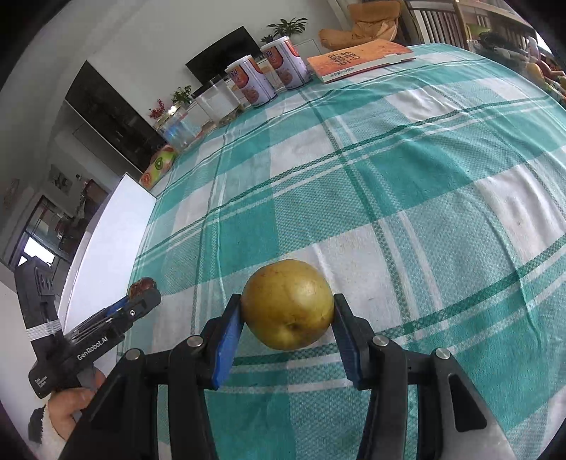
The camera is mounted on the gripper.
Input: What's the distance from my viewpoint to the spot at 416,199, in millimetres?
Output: 138 mm or so.
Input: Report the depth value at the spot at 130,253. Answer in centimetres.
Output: Depth: 32.7 cm.
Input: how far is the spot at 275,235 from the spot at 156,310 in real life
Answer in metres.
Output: About 0.175 m.
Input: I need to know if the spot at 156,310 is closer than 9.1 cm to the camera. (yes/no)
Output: No.
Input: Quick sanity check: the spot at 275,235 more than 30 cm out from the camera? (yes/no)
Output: No.
